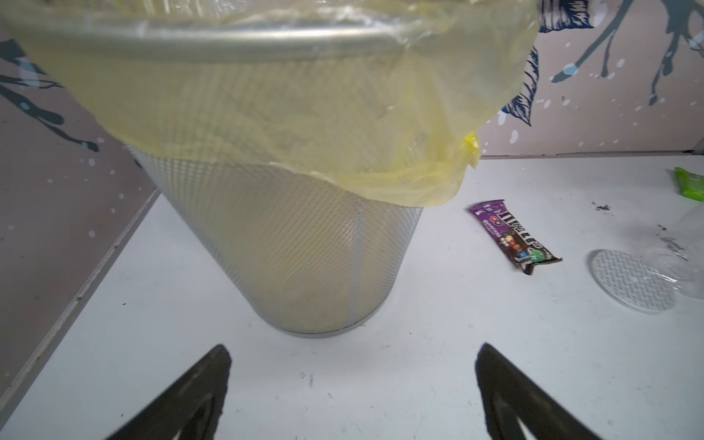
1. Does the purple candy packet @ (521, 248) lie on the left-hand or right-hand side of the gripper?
Easy: right.
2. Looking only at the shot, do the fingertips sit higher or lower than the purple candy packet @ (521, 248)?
The fingertips are lower in the shot.
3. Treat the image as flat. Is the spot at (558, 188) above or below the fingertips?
The spot at (558, 188) appears above the fingertips in the image.
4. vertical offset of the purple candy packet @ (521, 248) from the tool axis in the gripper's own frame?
Move the gripper 10.6 cm down.
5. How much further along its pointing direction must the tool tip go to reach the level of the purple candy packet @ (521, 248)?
Approx. 22.4 cm.
